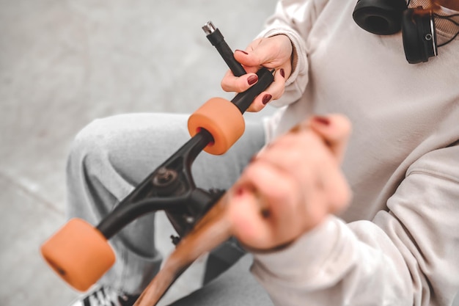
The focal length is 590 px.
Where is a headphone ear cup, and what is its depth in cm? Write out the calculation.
Pixel: (419, 35)
Edge pixels: (416, 9), (420, 62)
Apparent size = sqrt((420 - 416)^2 + (62 - 9)^2) = 53 px
Actual size ≈ 7.5 cm
Distance from the camera = focal length * actual size / apparent size = 590 * 7.5 / 53 = 83.5 cm
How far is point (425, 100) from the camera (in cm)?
87.1
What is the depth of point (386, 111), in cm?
92.0
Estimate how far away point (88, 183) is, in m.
1.043
